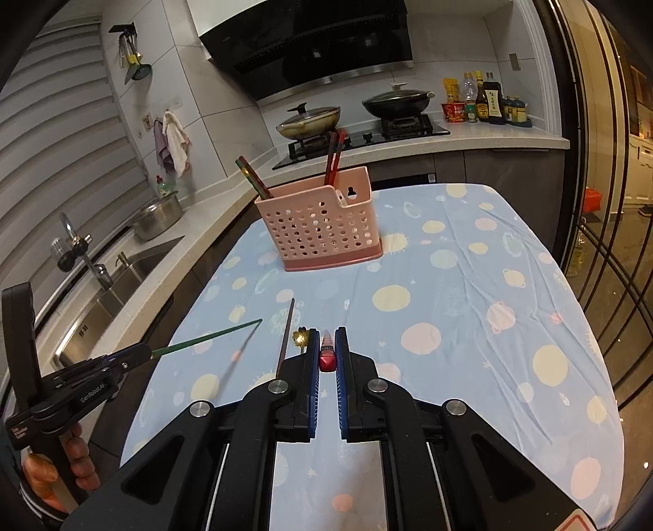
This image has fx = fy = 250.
Prompt: How far apart, point to point, are the red chopstick seen at (343, 135) and the blue dotted cloth seen at (465, 309) (inches)? Leave out the unit.
Response: 12.4

Prompt: Is the pink holder seen at (314, 233) more than 4.1 inches in width? Write 1 for yes and 0 for no.
Response: 1

Prompt: Which is more close to camera, the red chopstick seen at (343, 135) or the blue dotted cloth seen at (465, 309)?
Response: blue dotted cloth

